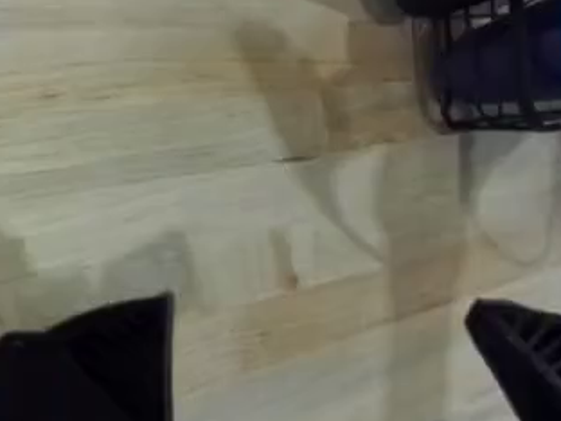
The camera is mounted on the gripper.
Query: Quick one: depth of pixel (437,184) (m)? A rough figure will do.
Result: 0.56m
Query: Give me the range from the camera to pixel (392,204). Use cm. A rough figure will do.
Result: 53cm
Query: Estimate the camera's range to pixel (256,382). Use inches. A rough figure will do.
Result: 17in
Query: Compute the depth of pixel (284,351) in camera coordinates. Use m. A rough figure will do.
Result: 0.46m
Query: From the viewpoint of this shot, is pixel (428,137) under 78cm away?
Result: yep
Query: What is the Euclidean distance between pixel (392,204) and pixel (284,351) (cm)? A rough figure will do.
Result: 15cm
